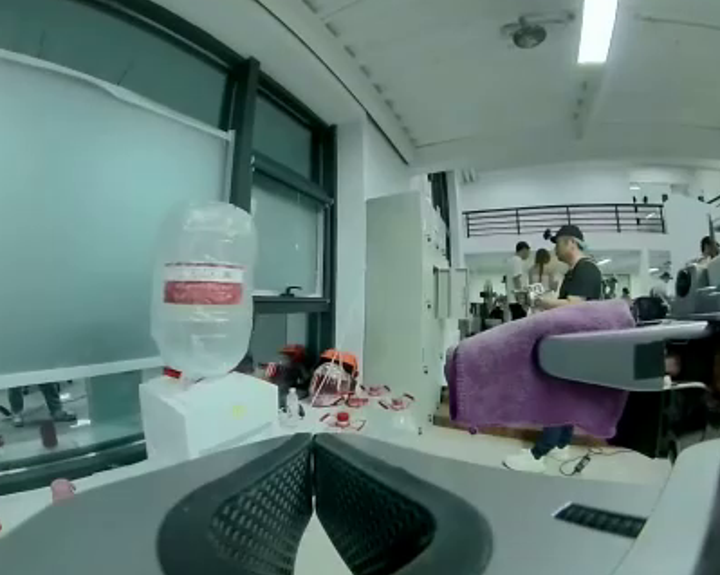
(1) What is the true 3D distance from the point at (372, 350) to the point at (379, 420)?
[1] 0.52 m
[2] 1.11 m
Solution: 1
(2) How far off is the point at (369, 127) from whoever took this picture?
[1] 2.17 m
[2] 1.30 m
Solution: 1
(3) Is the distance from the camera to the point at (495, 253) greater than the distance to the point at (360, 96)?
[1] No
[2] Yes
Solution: 2
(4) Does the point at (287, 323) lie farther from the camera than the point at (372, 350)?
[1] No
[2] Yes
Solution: 2
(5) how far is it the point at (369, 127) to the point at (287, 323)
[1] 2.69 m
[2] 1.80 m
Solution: 2
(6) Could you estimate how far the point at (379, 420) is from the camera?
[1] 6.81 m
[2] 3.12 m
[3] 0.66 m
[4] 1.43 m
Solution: 4
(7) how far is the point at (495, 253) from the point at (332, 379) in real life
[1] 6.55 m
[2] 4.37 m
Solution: 1
